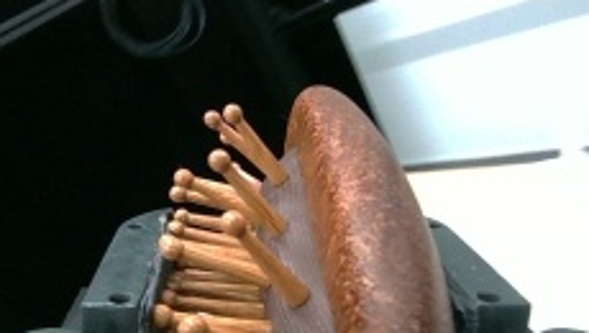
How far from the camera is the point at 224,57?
1.542 metres

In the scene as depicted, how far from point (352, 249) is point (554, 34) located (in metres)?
1.486

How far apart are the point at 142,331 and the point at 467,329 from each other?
0.048 metres

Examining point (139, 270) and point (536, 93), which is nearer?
point (139, 270)

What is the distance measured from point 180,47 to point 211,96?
151 millimetres

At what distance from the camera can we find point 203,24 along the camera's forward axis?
1.510m

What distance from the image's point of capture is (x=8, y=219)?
46.57 inches

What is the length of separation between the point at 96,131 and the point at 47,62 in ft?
0.636

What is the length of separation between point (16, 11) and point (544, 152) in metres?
1.360

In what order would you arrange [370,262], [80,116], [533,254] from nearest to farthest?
[370,262] < [533,254] < [80,116]

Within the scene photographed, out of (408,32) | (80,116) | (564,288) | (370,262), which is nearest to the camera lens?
(370,262)

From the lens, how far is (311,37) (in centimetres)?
149.3

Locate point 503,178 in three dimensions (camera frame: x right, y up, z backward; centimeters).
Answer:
(17.9, -1.2, -50.8)

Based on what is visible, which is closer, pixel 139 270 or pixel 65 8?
pixel 139 270

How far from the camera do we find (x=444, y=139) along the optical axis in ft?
5.647

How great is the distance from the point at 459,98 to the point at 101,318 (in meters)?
1.631

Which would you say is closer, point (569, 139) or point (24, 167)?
point (24, 167)

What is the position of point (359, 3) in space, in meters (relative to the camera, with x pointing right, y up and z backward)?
(0.140, 0.359, -1.307)

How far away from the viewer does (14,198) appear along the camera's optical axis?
3.918ft

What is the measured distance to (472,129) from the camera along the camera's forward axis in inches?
64.92

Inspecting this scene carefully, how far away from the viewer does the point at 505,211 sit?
45.8cm

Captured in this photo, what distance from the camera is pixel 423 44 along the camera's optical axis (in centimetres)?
160.1

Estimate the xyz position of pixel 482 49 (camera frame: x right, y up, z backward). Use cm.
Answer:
(47.2, 29.2, -151.6)
